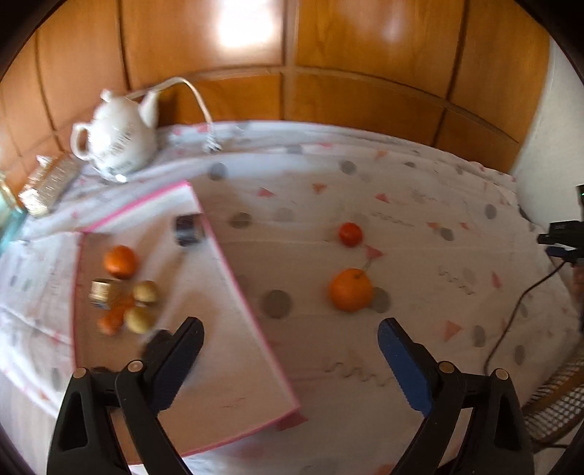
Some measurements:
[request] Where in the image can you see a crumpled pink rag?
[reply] Crumpled pink rag not visible
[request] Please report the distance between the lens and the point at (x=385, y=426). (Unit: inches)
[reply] 5 in
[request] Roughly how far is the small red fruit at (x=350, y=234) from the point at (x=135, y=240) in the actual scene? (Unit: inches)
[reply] 11 in
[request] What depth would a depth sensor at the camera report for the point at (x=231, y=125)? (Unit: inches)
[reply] 16 in
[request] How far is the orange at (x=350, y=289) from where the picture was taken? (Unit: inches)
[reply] 8 in
